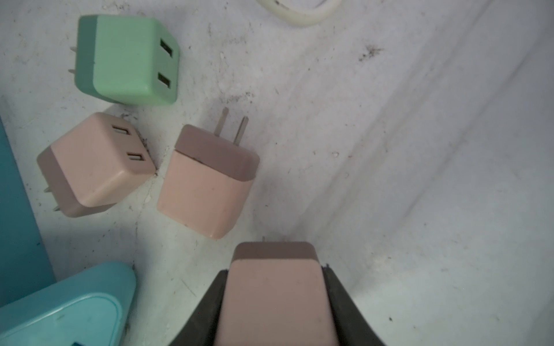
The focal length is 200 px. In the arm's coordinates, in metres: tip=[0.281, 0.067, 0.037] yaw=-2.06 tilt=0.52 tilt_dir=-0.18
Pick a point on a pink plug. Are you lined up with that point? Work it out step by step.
Pink plug: at (274, 293)
Going straight down, the gripper lands at: (271, 278)
Error right in the picture ~ 0.005 m
Error up in the picture ~ 0.006 m (measured in the arm's xy plane; from this camera angle, the point appears below the landing spot)
Picture right, in the arm's axes = (cos(yaw), sin(yaw)) = (cos(-2.06), sin(-2.06)) = (-0.470, -0.883)
Picture up, in the arm's axes = (-sin(yaw), cos(yaw)) = (0.883, -0.470)
Move = error right * picture right + error up * picture up = 0.005 * (-0.470, -0.883) + 0.006 * (0.883, -0.470) = (0.003, -0.007) m
Target = tip + move = (0.281, 0.067) + (0.003, -0.007) = (0.284, 0.060) m
Distance to move = sqrt(0.003**2 + (-0.007)**2) = 0.008 m
Lined up (within 0.02 m)? 0.008 < 0.02, so yes
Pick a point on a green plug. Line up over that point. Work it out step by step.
Green plug: at (126, 59)
Going straight down, the gripper lands at: (271, 278)
Error right in the picture ~ -0.077 m
Error up in the picture ~ 0.105 m
Picture right, in the arm's axes = (cos(yaw), sin(yaw)) = (cos(-2.06), sin(-2.06)) = (-0.470, -0.883)
Picture up, in the arm's axes = (-sin(yaw), cos(yaw)) = (0.883, -0.470)
Move = error right * picture right + error up * picture up = -0.077 * (-0.470, -0.883) + 0.105 * (0.883, -0.470) = (0.129, 0.019) m
Target = tip + move = (0.281, 0.067) + (0.129, 0.019) = (0.410, 0.086) m
Distance to move = sqrt(0.129**2 + 0.019**2) = 0.130 m
Lined up before the move (within 0.02 m)? 0.130 >= 0.02, so no
